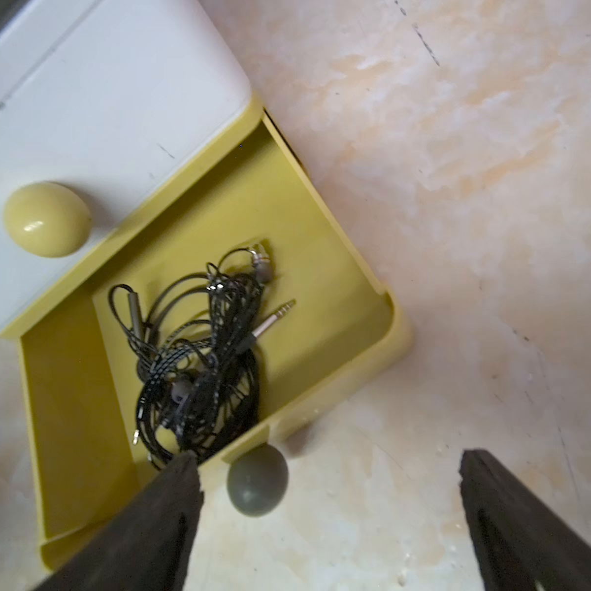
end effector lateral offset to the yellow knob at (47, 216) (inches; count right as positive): -4
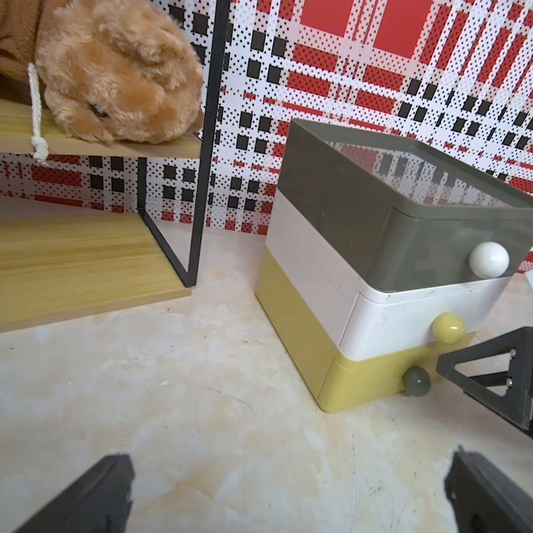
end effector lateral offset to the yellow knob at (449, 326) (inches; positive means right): 6
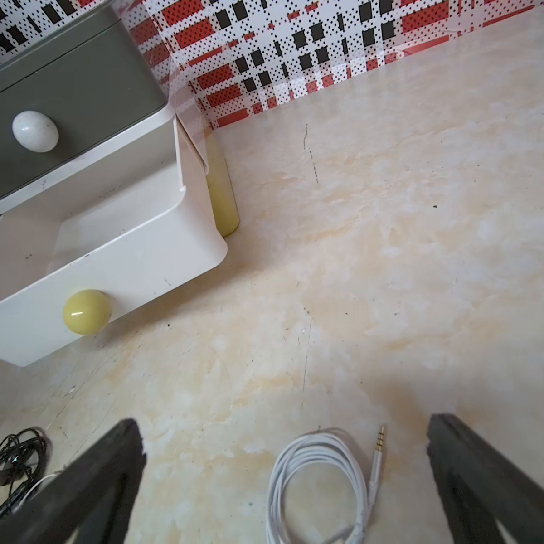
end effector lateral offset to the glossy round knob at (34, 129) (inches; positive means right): -8
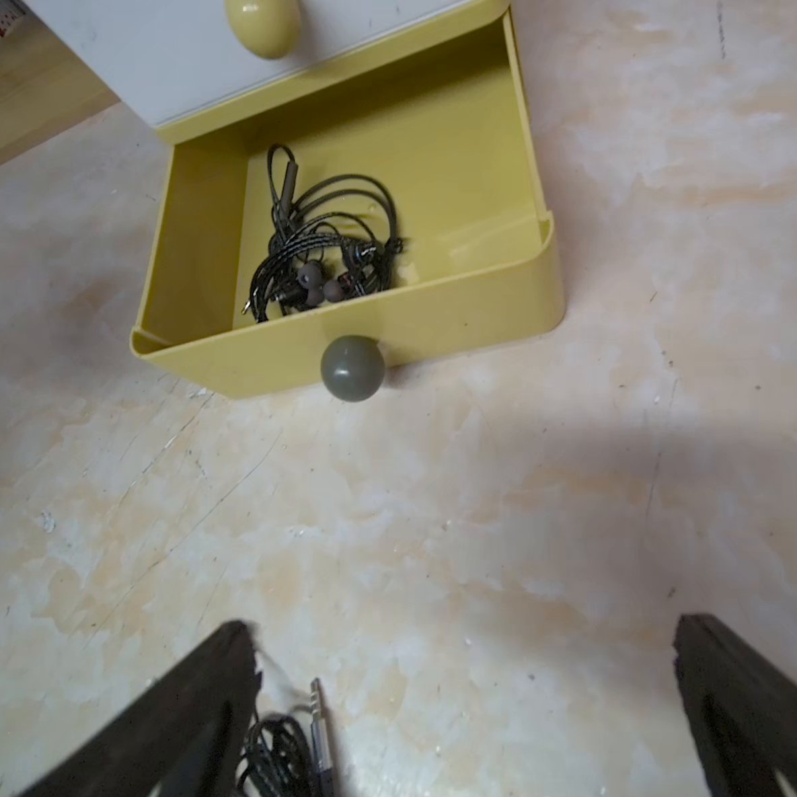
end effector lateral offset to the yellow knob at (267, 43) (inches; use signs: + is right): -3
